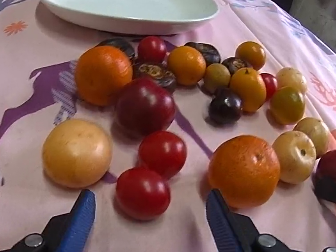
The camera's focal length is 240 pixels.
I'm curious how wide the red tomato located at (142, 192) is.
I'd put it at 3.1 centimetres.

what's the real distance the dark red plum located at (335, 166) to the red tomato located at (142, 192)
That's roughly 16.4 centimetres.

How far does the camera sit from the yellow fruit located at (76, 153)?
Around 12.8 centimetres.

